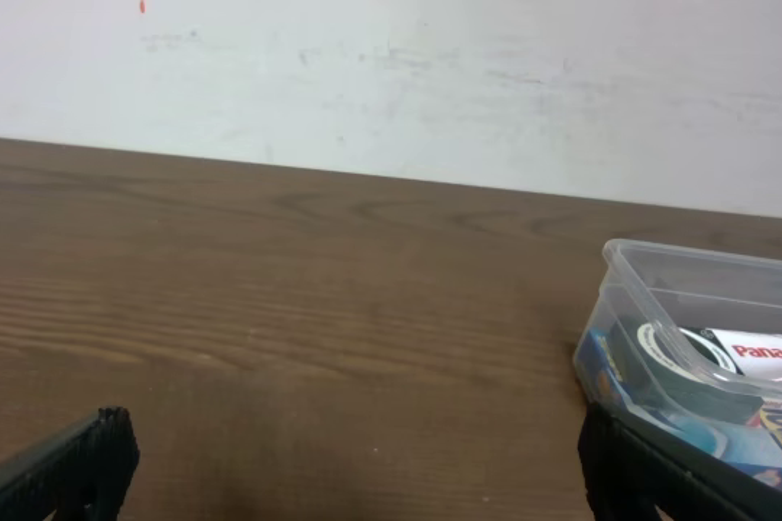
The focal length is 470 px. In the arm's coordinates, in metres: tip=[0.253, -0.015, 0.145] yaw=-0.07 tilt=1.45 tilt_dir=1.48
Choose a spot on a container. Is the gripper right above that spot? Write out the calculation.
Container: at (633, 268)
Going straight down, the gripper lands: below the image
Error right in the image ≈ 0.188 m
Error up in the image ≈ 0.180 m
Image right, in the arm's axes = (cos(yaw), sin(yaw)) = (cos(-0.07), sin(-0.07)) = (0.998, -0.070)
Image up, in the arm's axes = (-sin(yaw), cos(yaw)) = (0.070, 0.998)
Move = error right × image right + error up × image up = 0.188 × (0.998, -0.070) + 0.180 × (0.070, 0.998) = (0.200, 0.166) m
New position = tip + move = (0.253, -0.015) + (0.200, 0.166) = (0.453, 0.151) m
Distance to move = √(0.200² + 0.166²) = 0.260 m
Lined up (within 0.02 m)? 0.260 ≥ 0.02, so no
